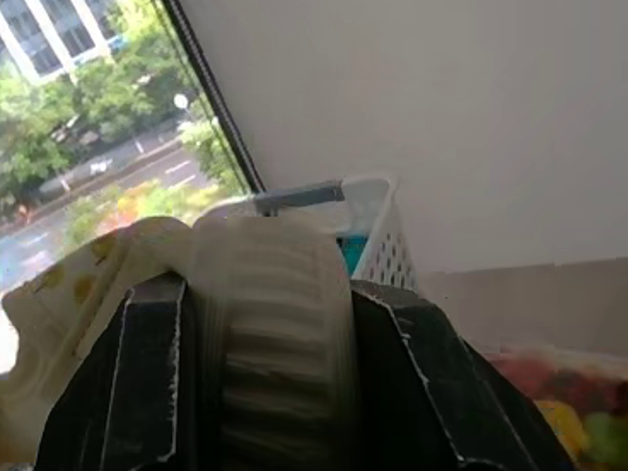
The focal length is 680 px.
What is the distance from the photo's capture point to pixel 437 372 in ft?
0.234

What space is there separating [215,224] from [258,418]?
0.101 feet

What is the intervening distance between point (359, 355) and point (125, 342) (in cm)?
3.0

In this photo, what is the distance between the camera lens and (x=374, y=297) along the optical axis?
0.292ft

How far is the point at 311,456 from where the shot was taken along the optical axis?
0.257ft

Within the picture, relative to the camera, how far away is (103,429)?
0.062 m

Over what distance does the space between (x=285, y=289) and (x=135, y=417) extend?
0.098ft

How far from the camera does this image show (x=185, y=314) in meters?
0.081

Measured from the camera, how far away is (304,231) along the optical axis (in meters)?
0.097

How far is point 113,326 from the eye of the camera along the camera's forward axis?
77mm

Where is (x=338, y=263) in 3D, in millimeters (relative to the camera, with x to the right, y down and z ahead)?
(3, 4, 96)

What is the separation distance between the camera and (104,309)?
0.110m

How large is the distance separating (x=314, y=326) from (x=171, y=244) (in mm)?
29

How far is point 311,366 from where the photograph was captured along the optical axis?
8.1 centimetres

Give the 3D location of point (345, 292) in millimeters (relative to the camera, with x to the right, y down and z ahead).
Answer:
(4, 8, 92)

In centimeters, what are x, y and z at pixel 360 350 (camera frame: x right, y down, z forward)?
(0.6, 1.5, 8.7)
